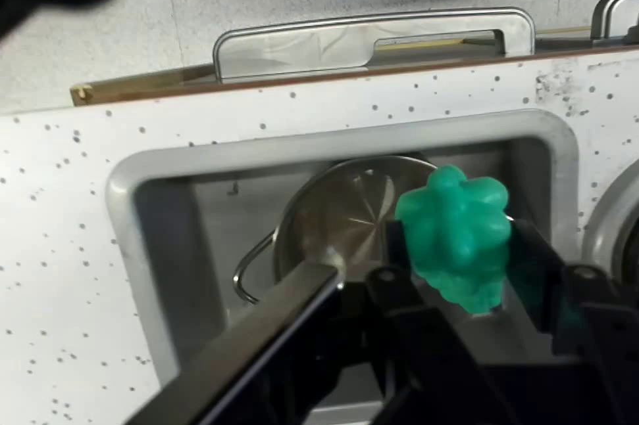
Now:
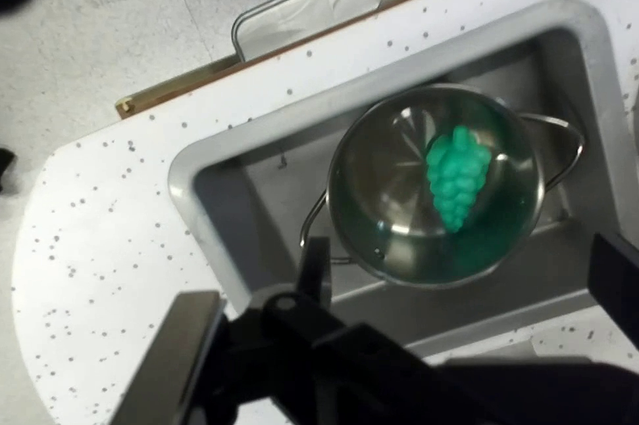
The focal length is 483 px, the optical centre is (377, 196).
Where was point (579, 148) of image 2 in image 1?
hidden
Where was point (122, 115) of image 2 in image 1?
[76, 102]
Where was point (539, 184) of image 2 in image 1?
hidden
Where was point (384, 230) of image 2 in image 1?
hidden
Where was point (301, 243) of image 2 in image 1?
[235, 278]
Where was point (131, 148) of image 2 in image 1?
[76, 139]
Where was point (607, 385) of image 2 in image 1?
on the gripper
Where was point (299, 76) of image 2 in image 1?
[277, 113]
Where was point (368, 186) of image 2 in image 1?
[316, 235]
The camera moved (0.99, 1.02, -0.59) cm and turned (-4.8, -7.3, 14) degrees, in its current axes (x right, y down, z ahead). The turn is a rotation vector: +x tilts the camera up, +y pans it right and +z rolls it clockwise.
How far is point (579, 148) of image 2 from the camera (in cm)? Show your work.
Same point in image 1: hidden, so can't triangulate
Estimated depth ≈ 27.0 cm
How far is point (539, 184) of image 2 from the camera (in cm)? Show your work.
Same point in image 1: hidden, so can't triangulate
Estimated depth ≈ 27.1 cm
